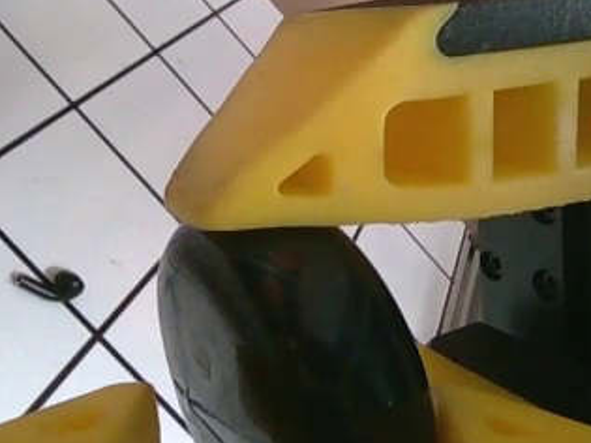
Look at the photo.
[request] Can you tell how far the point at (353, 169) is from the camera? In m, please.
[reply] The depth is 0.085 metres.
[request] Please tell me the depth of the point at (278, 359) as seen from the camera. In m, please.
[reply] It's 0.081 metres away.
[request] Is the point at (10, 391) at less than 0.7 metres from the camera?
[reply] Yes
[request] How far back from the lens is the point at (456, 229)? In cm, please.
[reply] Depth: 69.9 centimetres.
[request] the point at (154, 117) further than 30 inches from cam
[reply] No
